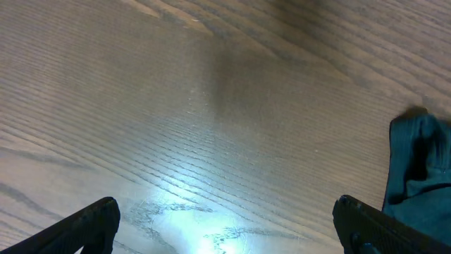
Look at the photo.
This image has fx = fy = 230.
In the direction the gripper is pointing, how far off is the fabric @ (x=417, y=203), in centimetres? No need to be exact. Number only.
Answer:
12
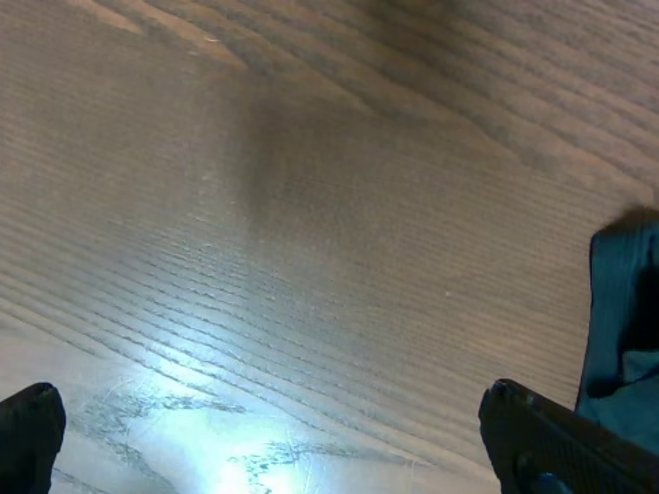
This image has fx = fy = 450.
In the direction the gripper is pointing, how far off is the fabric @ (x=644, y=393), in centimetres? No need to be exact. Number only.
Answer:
12
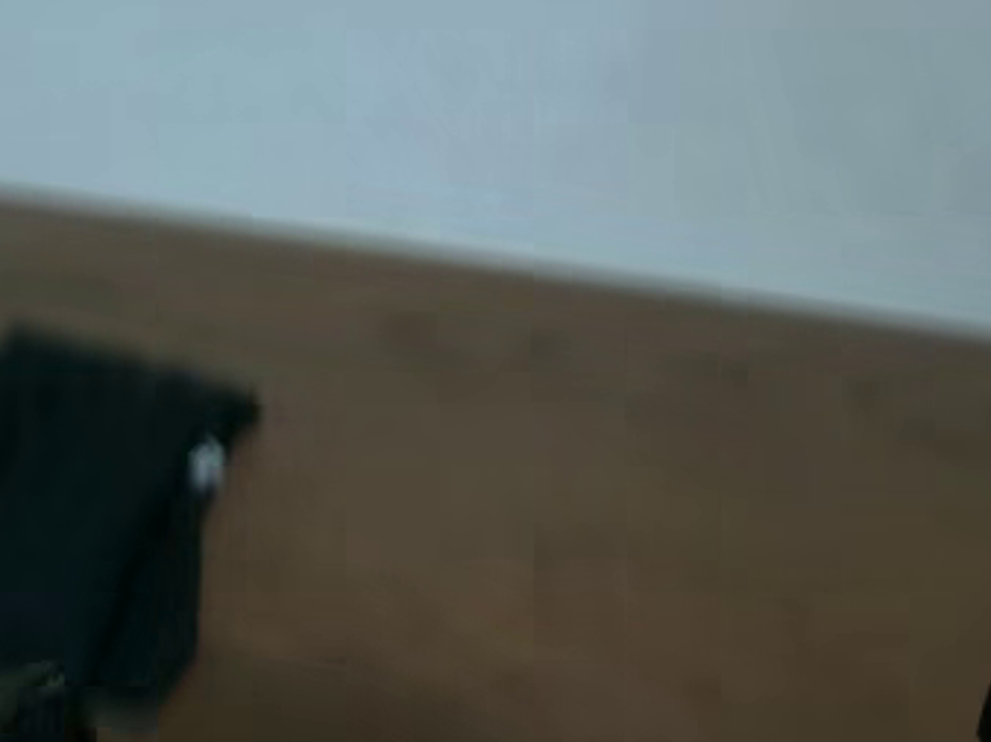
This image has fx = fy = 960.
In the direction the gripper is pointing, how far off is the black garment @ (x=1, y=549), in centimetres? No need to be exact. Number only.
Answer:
24
